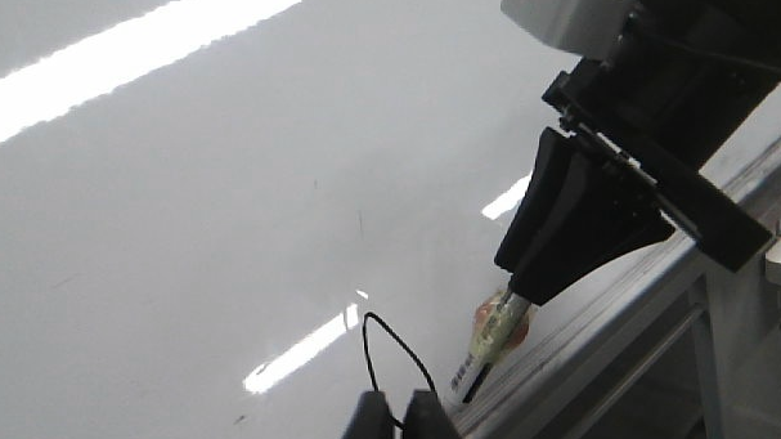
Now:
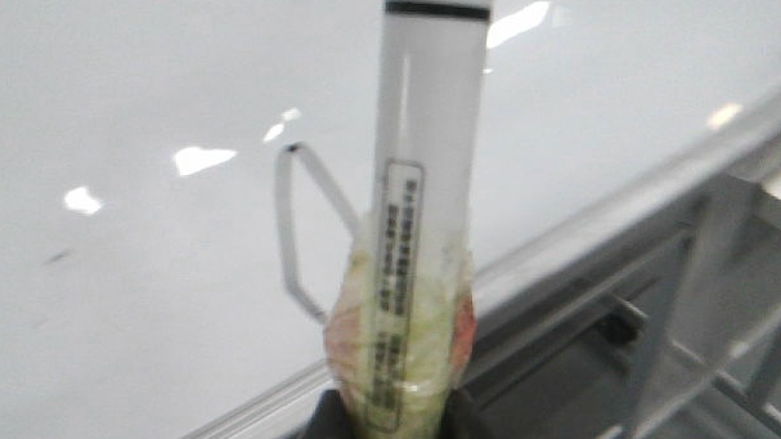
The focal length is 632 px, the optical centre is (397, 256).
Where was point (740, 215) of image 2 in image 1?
[750, 285]
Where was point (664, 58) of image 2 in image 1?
hidden
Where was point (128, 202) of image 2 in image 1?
[273, 375]
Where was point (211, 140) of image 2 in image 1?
[315, 325]
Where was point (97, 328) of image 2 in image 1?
out of view
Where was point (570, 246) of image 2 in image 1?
[580, 339]
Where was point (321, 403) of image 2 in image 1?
on the gripper
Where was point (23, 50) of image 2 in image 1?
[203, 300]
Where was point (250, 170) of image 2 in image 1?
[342, 338]
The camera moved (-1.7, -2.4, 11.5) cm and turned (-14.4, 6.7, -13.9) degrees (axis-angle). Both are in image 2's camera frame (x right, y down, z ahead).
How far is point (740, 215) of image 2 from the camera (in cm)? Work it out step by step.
Match in image 1: (750, 285)
Lens distortion: small
With the camera's turn undone = (750, 285) rotated by (14.4, -6.7, 13.9) degrees = (663, 201)
Parallax in x = 663 − 740 = -77 px
Pixels from centre = 663 − 397 = 266 px
Depth = (focal length × move right − pixels from centre × move ahead) ÷ parallax = (632 × (-1.7) − 266 × 11.5) ÷ (-77) = (-1074.4 − 3059) ÷ (-77) = -4133.4 ÷ (-77) = 53.7 cm
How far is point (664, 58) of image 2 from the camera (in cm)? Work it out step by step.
Match in image 1: hidden, so can't triangulate
Depth ≈ 32.8 cm
